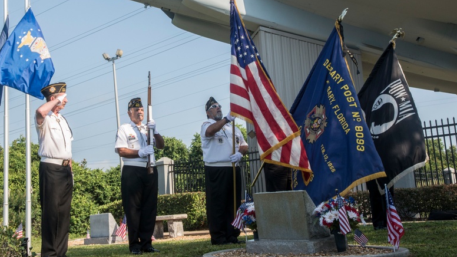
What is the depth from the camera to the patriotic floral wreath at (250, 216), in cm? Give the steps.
Edges: (249, 202), (252, 230)
True size parallel to the image plane ≈ 29.7 cm
Size in pixels = √((252 - 249)² + (230 - 202)²) = 28 px
Focal length ≈ 540 px
Distance from the camera = focal length · true size / size in pixels = 540 · 29.7 / 28 = 572.8 cm
